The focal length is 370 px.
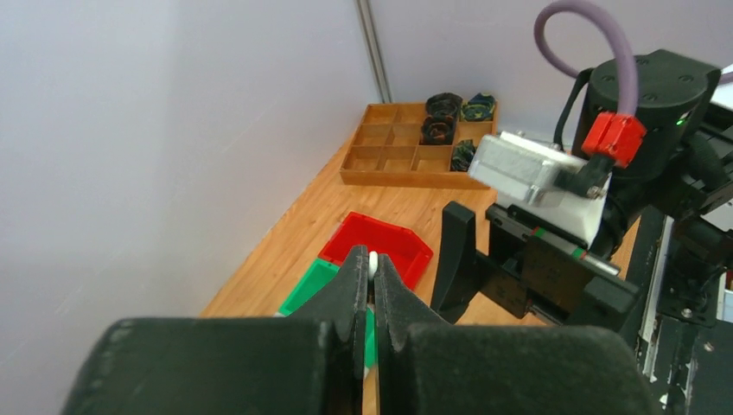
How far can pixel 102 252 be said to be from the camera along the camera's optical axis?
59.1cm

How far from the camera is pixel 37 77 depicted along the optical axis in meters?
0.472

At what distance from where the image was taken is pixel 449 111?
910mm

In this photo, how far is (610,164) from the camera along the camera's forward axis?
0.588 feet

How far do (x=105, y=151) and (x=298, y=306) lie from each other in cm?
39.1

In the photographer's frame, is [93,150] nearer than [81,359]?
Yes

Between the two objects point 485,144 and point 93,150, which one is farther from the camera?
point 93,150

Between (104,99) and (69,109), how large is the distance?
0.045 meters

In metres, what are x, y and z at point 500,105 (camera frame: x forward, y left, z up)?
(0.935, -0.321, 0.267)

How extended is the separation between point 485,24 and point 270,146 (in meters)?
0.541

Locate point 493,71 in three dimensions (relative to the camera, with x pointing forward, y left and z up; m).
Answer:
(0.880, -0.286, 0.331)

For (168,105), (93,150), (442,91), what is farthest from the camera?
(442,91)

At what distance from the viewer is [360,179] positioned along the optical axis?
2.951 ft

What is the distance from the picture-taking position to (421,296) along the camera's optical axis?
68.9 centimetres

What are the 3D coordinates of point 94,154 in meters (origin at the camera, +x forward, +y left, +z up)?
(0.546, 0.412, 0.084)

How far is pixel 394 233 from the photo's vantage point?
718 mm

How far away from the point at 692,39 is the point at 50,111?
1011 mm

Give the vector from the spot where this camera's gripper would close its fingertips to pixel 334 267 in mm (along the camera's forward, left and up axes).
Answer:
(530, 70, -84)

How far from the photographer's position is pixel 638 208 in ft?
0.857

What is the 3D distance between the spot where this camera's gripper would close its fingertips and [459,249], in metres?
0.110

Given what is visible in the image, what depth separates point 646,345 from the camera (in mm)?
555

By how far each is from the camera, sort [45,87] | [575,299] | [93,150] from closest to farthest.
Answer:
[575,299], [45,87], [93,150]

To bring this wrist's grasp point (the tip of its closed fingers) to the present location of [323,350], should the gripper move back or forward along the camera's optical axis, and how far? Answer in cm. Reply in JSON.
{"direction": "back", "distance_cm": 11.5}

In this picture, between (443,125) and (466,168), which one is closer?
(466,168)

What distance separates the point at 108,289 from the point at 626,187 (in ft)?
2.383

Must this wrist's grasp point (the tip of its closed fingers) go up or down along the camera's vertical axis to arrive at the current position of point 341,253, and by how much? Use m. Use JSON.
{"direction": "down", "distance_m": 0.062}

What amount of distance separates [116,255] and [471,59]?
2.748ft
